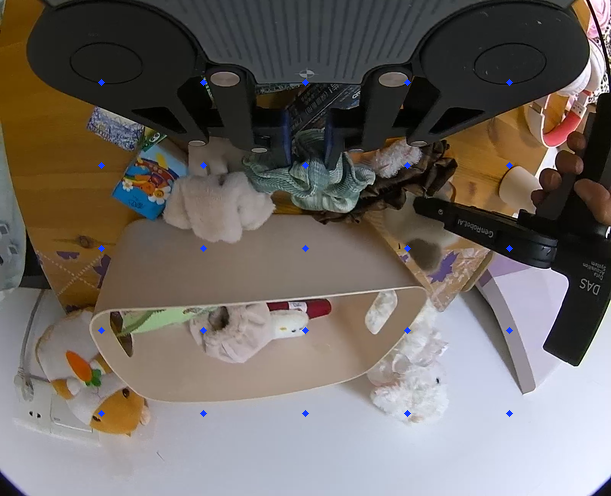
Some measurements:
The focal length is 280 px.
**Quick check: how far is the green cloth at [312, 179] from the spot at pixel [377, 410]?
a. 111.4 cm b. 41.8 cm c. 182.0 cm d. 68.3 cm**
b

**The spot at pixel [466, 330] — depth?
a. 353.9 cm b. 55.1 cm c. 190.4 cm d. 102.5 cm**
b

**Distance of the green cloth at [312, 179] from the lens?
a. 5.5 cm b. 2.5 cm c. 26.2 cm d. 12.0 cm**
d

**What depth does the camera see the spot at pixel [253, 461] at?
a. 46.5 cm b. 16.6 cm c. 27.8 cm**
c

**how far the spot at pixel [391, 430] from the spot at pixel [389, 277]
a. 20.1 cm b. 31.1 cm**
b

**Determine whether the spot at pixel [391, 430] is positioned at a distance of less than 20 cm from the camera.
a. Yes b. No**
b

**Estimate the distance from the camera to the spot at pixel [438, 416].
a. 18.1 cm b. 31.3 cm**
b

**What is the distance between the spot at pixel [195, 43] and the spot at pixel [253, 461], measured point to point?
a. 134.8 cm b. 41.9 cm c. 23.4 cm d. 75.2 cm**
b

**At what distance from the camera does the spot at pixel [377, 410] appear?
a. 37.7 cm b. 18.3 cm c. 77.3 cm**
a

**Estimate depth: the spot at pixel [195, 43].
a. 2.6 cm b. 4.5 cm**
b

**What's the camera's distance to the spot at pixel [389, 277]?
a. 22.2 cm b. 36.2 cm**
a

